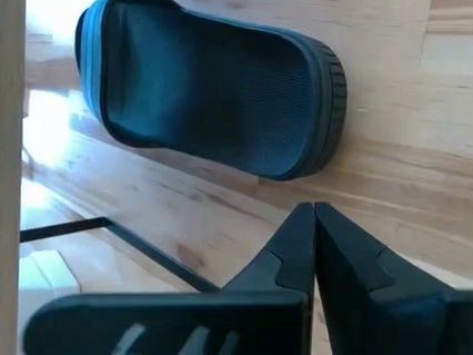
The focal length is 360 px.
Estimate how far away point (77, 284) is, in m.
0.398
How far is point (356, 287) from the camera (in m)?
0.063
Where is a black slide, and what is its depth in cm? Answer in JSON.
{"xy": [210, 87], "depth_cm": 22.1}
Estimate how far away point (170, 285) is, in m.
0.296
